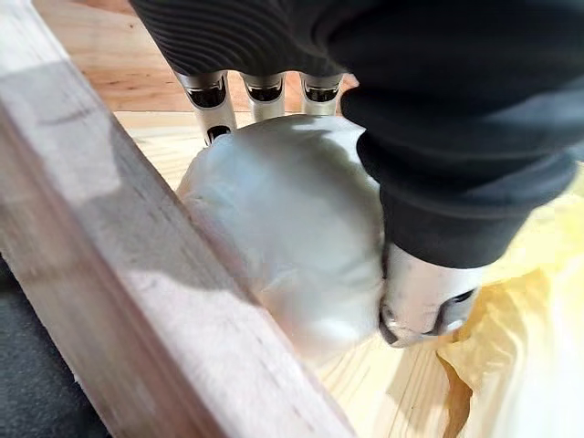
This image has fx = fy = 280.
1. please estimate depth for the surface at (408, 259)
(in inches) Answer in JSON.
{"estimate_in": 2.7}
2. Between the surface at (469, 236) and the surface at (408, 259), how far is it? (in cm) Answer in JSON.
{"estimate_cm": 1.4}
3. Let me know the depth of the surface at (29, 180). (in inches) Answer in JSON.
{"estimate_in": 2.8}
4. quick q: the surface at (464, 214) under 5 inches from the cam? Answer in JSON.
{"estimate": true}
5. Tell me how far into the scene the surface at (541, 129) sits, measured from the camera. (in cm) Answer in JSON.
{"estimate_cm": 4.5}
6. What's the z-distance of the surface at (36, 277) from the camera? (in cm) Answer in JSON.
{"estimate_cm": 9.0}
